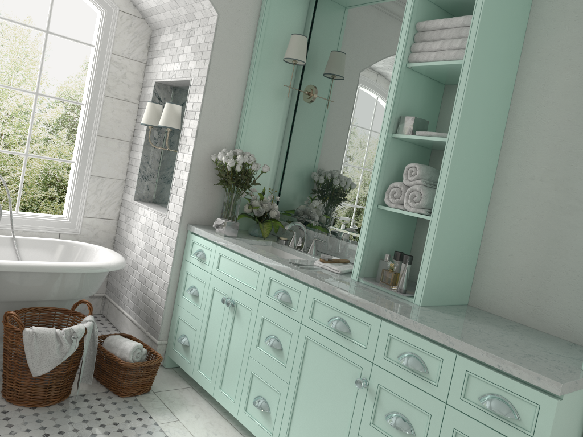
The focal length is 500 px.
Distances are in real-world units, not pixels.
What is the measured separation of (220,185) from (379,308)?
6.18 ft

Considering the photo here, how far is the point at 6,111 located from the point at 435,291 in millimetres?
8353

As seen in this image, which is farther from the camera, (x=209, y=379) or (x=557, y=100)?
(x=209, y=379)

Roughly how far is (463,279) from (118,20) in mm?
3660

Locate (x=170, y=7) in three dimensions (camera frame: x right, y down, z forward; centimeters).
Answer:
(-100, -157, 418)

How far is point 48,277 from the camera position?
348 centimetres

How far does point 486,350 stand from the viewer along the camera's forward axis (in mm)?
1983

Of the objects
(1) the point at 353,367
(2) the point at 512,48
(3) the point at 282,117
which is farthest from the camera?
(3) the point at 282,117

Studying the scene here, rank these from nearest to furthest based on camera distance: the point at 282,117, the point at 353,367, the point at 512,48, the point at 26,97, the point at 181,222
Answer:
1. the point at 353,367
2. the point at 512,48
3. the point at 181,222
4. the point at 282,117
5. the point at 26,97

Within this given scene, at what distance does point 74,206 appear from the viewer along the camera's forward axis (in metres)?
4.53

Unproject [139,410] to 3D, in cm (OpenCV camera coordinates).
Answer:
(-97, 137, 323)

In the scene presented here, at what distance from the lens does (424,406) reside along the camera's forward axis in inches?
84.6

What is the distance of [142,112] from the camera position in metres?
4.67

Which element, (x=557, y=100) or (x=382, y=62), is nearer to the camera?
(x=557, y=100)

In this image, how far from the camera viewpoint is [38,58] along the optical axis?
8706 mm

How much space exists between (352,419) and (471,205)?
1.25 meters

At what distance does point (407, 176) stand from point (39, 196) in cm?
813

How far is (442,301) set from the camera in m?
2.66

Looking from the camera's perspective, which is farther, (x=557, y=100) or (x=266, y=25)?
(x=266, y=25)

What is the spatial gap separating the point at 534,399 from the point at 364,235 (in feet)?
4.19

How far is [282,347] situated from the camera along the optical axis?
2.90 metres

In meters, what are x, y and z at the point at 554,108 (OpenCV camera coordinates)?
(1.35, -0.46, 2.59)

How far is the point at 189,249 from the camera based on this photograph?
384 cm
